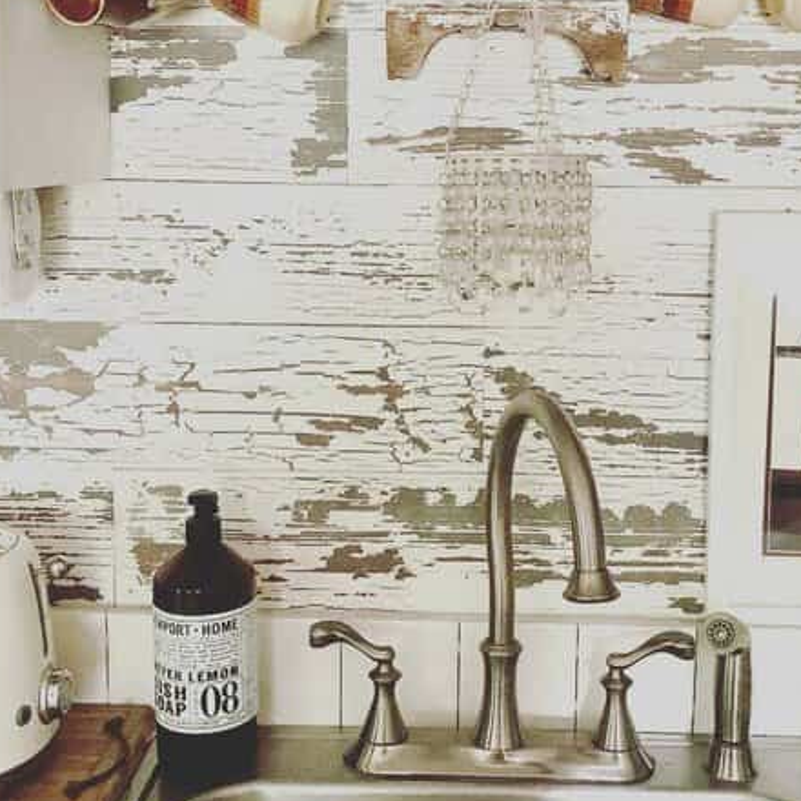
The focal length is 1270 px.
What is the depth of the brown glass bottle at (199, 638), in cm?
122.3
